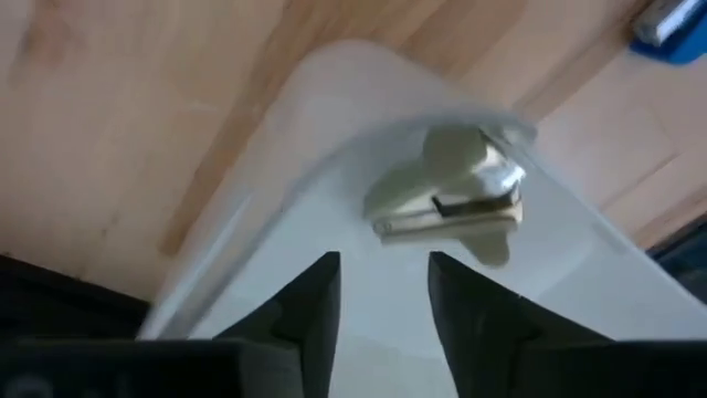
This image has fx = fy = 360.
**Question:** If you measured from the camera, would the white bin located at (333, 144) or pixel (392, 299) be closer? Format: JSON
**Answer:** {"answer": "white bin located at (333, 144)"}

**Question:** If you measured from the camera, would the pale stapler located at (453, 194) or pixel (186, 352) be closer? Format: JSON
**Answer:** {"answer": "pixel (186, 352)"}

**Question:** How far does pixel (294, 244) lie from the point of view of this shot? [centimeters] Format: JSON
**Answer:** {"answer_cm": 15.8}

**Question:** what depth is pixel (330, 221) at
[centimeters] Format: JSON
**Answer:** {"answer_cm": 15.3}

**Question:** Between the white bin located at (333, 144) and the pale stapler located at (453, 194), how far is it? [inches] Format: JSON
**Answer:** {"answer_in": 1.8}

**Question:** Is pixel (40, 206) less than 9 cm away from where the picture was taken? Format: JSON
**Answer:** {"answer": false}

